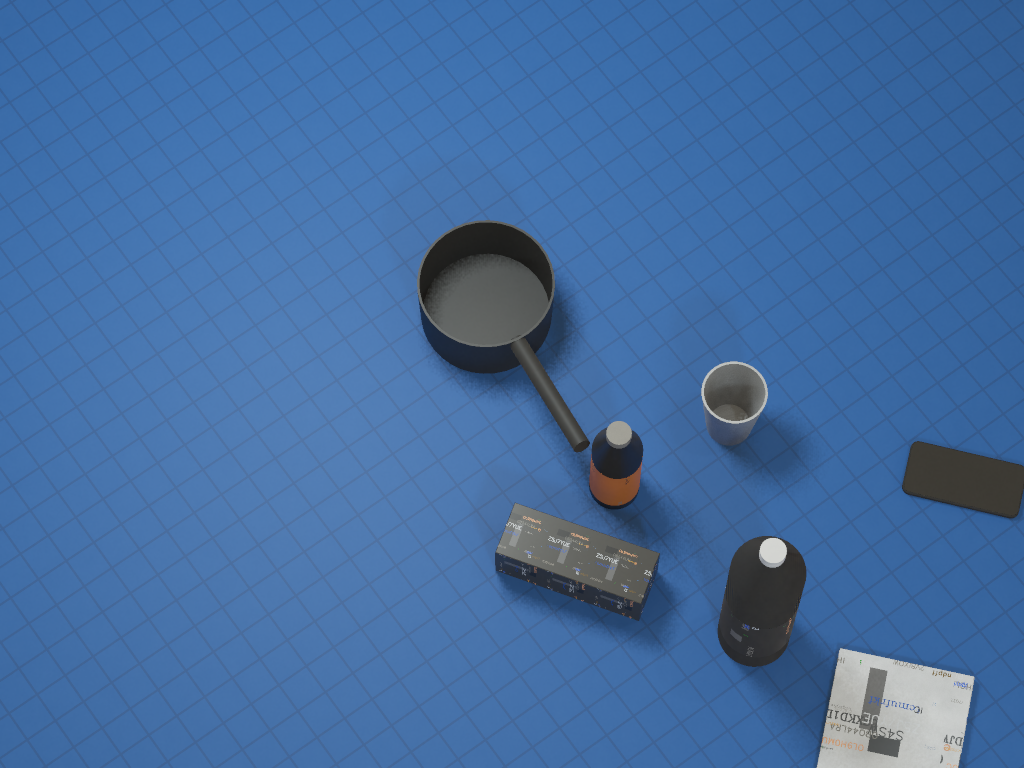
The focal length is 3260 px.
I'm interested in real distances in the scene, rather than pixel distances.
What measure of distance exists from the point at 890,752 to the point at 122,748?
0.916 metres

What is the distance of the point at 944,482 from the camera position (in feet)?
13.172

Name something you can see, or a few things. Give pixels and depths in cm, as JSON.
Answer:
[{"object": "bottle", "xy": [761, 600], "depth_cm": 371.3}, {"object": "cup", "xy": [733, 401], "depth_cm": 404.8}]

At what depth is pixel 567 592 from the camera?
12.979 feet

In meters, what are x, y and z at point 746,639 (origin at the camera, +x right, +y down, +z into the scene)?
(0.276, 0.301, 3.843)

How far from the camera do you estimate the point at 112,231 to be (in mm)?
4145

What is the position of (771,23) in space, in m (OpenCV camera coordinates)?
(0.338, -0.470, 4.255)

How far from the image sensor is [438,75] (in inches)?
166.39

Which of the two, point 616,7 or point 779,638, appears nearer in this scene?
point 779,638

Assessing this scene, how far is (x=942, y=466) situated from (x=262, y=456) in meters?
0.839

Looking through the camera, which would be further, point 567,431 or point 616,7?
point 616,7

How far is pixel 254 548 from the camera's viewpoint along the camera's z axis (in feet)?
13.094

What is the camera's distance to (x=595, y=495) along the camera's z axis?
399.5 centimetres

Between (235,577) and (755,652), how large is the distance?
0.639 m

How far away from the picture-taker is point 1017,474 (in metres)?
4.019

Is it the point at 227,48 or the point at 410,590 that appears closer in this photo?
the point at 410,590

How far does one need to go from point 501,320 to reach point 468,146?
0.810 feet

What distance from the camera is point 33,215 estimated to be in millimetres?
4153
